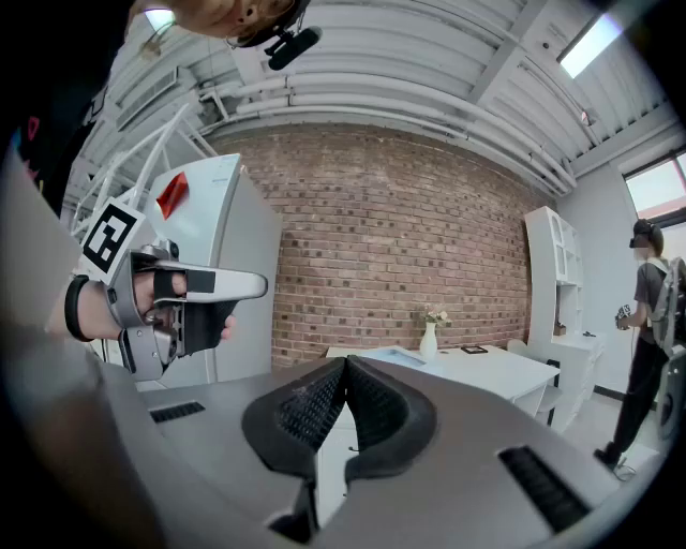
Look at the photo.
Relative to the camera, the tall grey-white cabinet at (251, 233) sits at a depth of 65.5 centimetres.
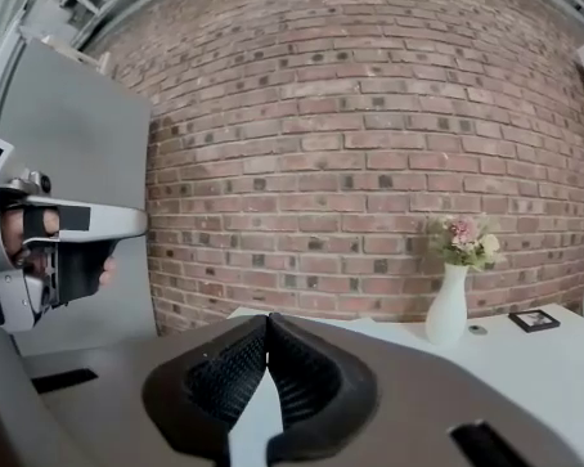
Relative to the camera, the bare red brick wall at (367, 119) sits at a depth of 51.8 centimetres.
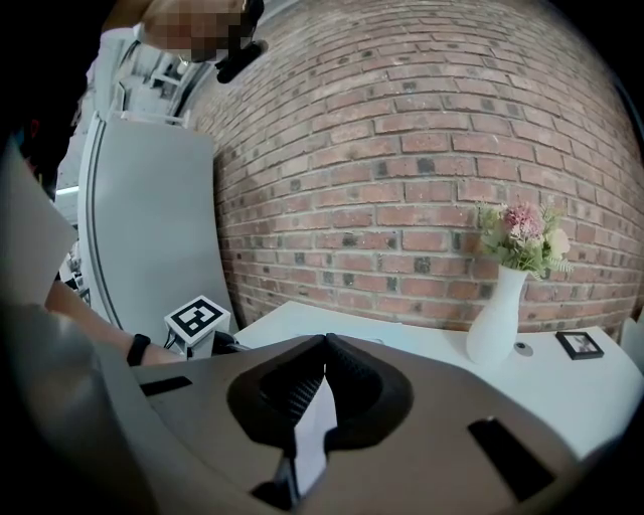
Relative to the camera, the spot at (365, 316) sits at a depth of 44.6 centimetres.
